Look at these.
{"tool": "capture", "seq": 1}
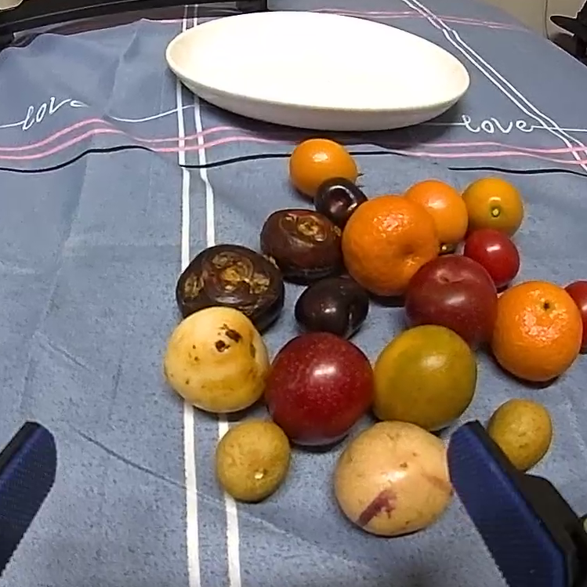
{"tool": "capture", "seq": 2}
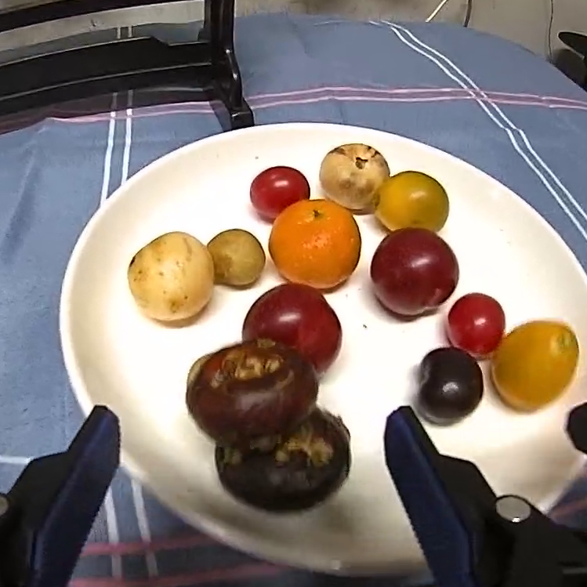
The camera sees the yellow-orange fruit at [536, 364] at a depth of 164 mm.
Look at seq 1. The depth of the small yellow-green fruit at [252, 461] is 147 mm.
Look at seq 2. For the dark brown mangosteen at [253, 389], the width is 40 mm.
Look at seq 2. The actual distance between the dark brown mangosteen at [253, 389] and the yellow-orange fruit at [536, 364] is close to 114 mm.
